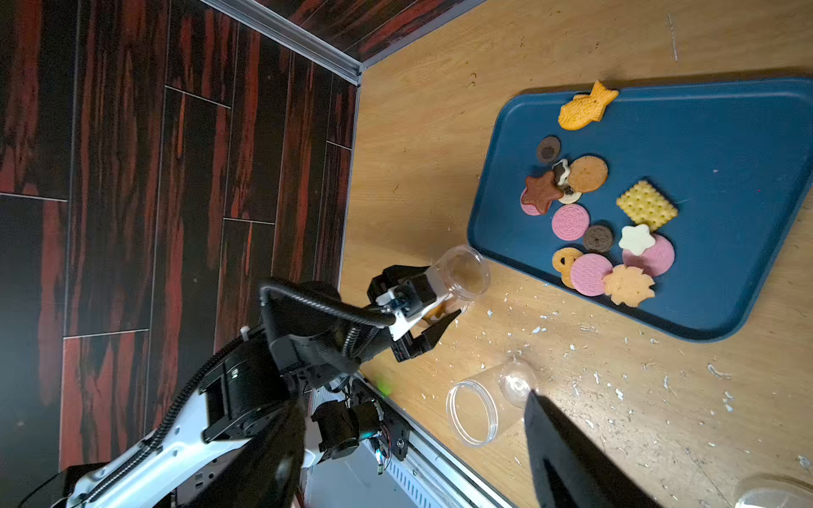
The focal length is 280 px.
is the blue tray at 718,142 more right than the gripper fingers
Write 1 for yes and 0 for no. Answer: 1
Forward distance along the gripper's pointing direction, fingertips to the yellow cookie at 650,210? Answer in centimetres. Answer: 21.8 cm.
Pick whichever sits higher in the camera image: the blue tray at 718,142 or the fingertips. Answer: The blue tray at 718,142.
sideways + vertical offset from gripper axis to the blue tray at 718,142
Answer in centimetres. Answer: Right 28.2 cm, up 5.6 cm.
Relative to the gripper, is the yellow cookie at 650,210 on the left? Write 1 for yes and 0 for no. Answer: 0
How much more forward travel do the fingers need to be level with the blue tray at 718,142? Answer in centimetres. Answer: 21.8 cm.
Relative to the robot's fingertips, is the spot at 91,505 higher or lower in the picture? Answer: Lower.
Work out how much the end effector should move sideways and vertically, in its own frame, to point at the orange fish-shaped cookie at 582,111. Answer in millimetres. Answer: Right 197 mm, up 76 mm.
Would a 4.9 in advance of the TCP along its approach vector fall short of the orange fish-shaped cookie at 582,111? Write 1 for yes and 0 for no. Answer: 1
